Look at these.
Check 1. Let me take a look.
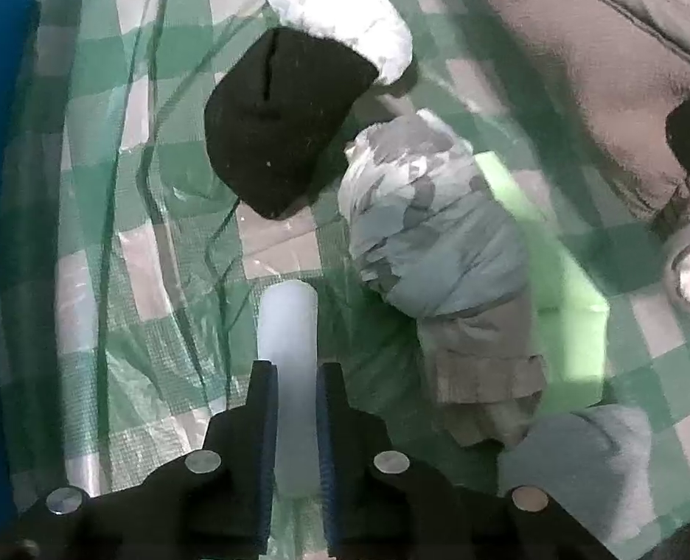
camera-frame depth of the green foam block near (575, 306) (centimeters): 18.3
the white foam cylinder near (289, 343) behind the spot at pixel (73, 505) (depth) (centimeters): 7.5
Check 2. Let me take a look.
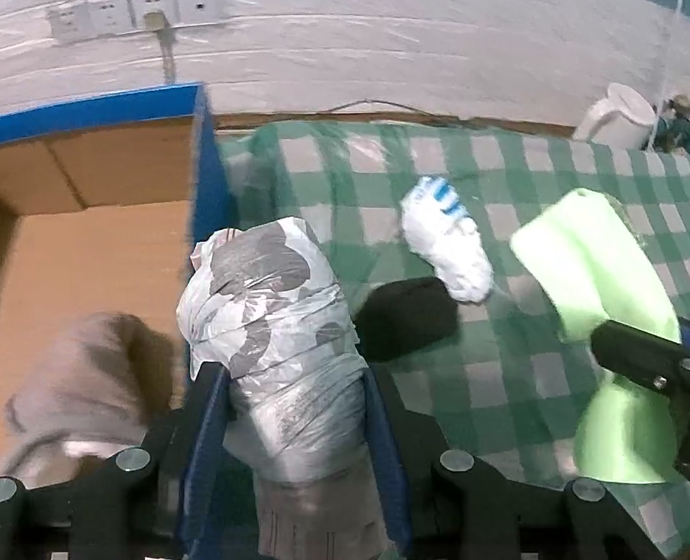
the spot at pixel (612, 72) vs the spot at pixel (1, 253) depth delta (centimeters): 51.5
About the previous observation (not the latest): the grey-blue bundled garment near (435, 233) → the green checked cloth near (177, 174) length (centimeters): 9.9
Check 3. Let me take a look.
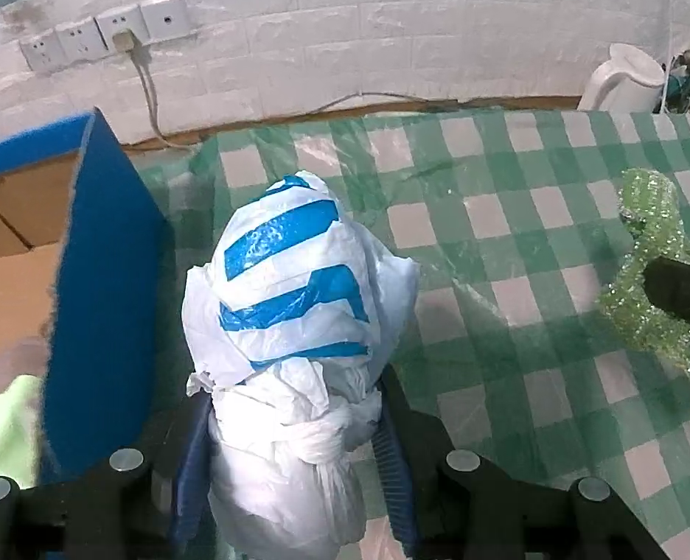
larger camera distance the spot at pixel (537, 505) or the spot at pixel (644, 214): spot at pixel (644, 214)
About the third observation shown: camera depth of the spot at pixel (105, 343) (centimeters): 19.0
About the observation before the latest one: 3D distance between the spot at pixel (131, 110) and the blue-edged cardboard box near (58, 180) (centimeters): 10.2
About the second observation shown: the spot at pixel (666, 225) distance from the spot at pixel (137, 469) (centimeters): 52.4
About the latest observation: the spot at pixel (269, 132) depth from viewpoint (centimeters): 33.3
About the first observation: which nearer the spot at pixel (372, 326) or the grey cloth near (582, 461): grey cloth near (582, 461)
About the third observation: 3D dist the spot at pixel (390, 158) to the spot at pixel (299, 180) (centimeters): 24.9
